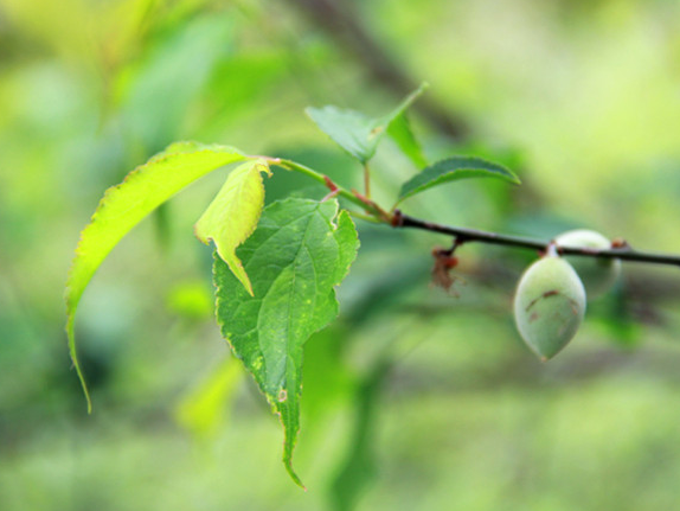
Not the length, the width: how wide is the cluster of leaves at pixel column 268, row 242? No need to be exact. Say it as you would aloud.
Four inches.
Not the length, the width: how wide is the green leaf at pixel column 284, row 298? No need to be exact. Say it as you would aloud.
One inch.
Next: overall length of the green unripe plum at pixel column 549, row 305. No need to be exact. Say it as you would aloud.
One inch.
